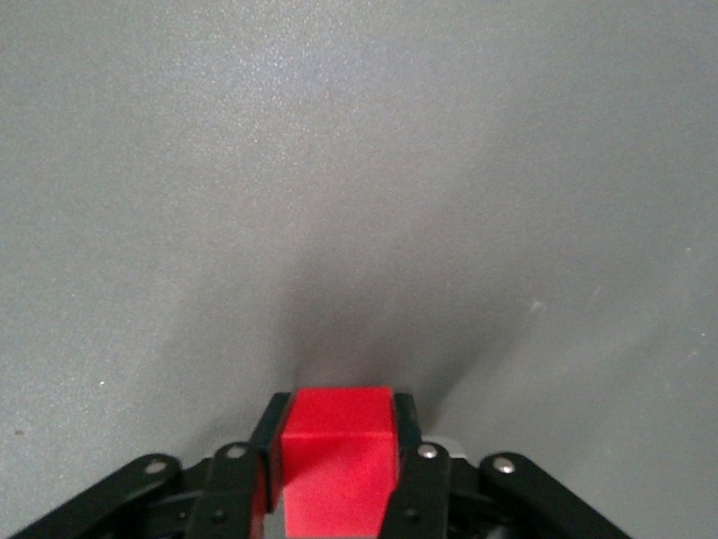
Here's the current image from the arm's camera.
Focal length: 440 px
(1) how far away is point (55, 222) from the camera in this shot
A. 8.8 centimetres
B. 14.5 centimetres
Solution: B. 14.5 centimetres
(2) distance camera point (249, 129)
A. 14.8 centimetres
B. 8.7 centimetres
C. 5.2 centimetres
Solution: A. 14.8 centimetres
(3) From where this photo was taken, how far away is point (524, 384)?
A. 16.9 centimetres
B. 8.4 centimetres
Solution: A. 16.9 centimetres
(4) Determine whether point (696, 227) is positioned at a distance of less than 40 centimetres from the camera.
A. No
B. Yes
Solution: B. Yes
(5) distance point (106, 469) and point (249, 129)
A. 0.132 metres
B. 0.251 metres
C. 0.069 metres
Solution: A. 0.132 metres
